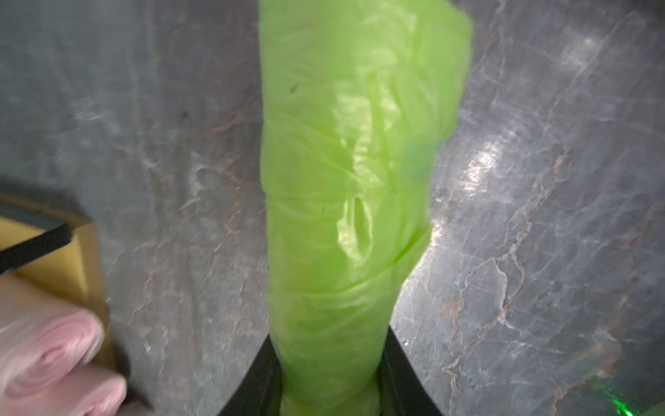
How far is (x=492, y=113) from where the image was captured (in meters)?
0.103

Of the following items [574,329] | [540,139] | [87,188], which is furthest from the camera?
[87,188]

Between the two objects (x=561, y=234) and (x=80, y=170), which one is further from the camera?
(x=80, y=170)

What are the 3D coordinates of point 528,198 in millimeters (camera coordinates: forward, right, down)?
(113, 98, -1)

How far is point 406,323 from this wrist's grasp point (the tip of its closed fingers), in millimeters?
75

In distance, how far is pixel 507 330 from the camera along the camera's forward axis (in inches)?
5.40

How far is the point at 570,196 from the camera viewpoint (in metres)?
0.109

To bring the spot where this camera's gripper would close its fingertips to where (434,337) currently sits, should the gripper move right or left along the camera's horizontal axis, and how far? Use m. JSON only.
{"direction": "right", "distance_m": 0.067}

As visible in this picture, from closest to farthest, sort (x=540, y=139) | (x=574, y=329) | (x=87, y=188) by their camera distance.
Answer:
(x=540, y=139)
(x=574, y=329)
(x=87, y=188)

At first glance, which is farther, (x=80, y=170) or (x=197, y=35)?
(x=80, y=170)

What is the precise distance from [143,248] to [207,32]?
0.137 m

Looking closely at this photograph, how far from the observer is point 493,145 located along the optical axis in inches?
4.23

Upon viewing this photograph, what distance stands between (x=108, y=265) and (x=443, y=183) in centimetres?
23.5

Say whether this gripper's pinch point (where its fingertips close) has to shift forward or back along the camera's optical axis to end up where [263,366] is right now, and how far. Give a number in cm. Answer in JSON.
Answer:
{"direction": "back", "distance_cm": 2.3}

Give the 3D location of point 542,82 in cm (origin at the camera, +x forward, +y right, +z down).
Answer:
(9.7, 9.0, -4.6)

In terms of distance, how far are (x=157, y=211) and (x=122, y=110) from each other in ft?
0.189

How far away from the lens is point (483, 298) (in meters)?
0.133

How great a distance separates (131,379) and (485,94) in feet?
1.101

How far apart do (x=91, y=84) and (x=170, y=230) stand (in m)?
0.087

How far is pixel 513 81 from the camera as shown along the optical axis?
0.323ft

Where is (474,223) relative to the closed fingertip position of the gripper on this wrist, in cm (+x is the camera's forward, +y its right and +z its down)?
(2.5, 7.6, -4.0)

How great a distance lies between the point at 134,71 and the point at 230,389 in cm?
22.7

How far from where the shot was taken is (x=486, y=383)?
0.498 feet

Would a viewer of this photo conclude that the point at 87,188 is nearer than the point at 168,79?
No

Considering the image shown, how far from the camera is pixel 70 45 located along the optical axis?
12.5 centimetres

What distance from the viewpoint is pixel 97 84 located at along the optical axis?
0.425 ft

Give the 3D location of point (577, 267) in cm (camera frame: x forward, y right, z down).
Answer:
(12.0, 12.9, 3.2)
